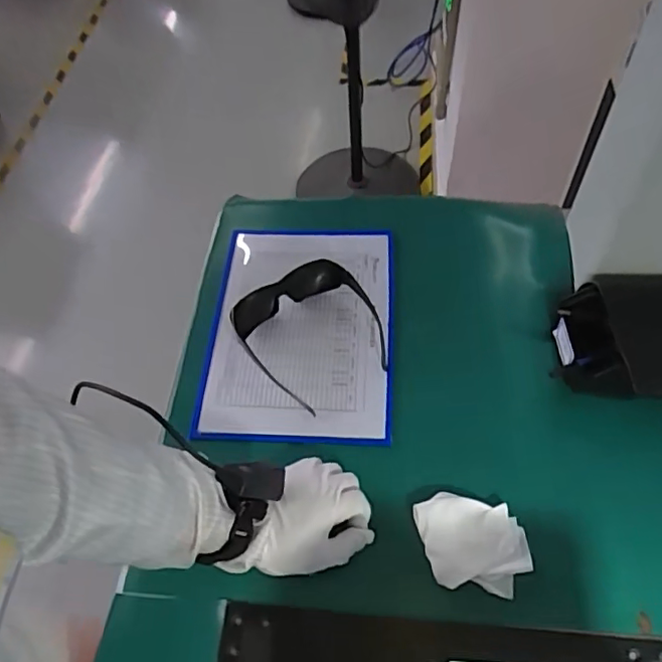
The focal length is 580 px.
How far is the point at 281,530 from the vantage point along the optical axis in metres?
0.537

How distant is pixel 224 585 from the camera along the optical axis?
550 mm

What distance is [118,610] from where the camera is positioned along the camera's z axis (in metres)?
0.541

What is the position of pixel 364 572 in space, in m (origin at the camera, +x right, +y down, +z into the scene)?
(0.032, 0.231, 0.551)

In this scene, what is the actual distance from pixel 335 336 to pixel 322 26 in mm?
1980

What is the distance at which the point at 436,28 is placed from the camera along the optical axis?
2.060 meters

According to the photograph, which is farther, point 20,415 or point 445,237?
point 445,237

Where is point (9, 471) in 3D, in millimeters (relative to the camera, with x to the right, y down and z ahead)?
(-169, 74, 304)

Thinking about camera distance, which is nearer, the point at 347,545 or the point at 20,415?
the point at 20,415

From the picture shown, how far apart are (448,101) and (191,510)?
62.58 inches

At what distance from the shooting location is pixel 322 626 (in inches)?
20.81

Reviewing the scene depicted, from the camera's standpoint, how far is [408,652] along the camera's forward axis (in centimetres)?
50.5

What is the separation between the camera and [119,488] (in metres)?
0.372

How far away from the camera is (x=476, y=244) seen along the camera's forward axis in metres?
0.766

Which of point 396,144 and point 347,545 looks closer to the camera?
point 347,545

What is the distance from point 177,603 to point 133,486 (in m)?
0.223

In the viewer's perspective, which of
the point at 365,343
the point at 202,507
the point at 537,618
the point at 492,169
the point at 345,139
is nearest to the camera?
the point at 202,507

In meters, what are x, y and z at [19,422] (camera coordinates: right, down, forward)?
(-0.171, 0.050, 0.317)

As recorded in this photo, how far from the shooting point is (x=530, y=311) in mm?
685

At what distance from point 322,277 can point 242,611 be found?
367 mm

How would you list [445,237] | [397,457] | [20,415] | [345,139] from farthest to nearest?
1. [345,139]
2. [445,237]
3. [397,457]
4. [20,415]

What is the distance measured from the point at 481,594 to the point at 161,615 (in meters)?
0.297

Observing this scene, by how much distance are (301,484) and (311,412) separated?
0.326 ft
